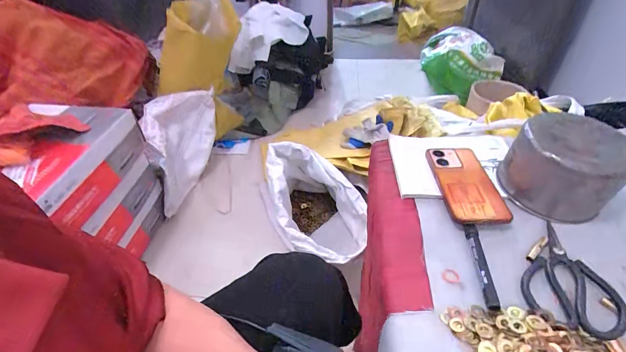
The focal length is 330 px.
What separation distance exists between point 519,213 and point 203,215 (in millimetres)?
846

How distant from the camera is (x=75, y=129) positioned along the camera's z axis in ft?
2.180

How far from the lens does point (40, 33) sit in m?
0.767

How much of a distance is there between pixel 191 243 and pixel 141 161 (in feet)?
0.954

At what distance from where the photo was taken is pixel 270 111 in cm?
116.3

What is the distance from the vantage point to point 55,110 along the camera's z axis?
29.10 inches

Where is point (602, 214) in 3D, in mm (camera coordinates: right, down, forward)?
(394, 52, 444)

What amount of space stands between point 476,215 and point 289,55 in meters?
0.864

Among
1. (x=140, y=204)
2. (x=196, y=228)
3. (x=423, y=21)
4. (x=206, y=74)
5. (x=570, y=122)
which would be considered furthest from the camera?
(x=423, y=21)

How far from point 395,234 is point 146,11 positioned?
1074 millimetres

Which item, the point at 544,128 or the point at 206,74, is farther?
the point at 206,74

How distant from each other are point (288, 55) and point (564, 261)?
956 mm

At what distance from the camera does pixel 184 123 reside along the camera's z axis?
979 mm

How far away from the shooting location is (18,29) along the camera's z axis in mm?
753

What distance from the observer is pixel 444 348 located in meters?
0.335

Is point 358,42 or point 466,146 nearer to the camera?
point 466,146

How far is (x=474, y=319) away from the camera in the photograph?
0.351 meters

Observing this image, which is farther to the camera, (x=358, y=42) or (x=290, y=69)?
(x=358, y=42)

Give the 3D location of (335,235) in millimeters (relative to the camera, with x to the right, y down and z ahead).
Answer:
(65, 172, 947)

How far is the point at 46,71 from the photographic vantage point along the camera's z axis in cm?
77.5

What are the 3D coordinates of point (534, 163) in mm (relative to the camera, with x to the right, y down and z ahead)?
(290, -16, 426)

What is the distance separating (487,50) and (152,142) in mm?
1251

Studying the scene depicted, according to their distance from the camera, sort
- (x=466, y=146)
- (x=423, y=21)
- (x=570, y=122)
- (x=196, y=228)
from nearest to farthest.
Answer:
(x=570, y=122)
(x=466, y=146)
(x=196, y=228)
(x=423, y=21)
